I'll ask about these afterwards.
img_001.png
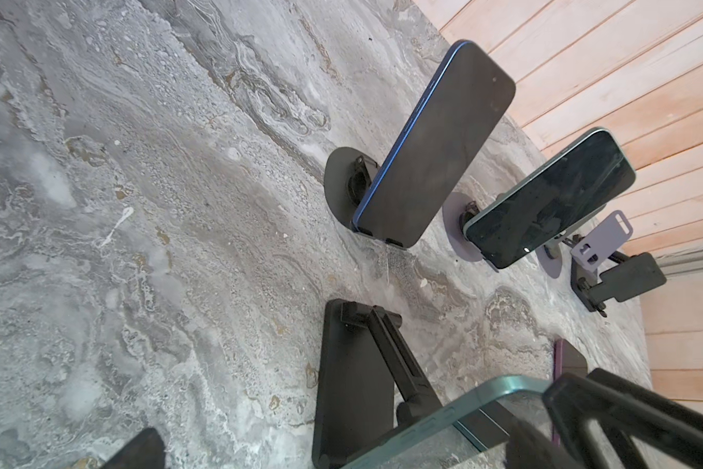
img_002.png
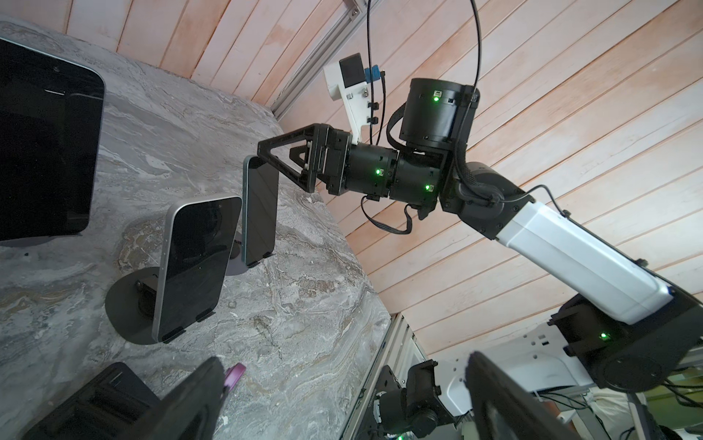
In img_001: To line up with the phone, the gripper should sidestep right.
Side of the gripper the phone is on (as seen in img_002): left
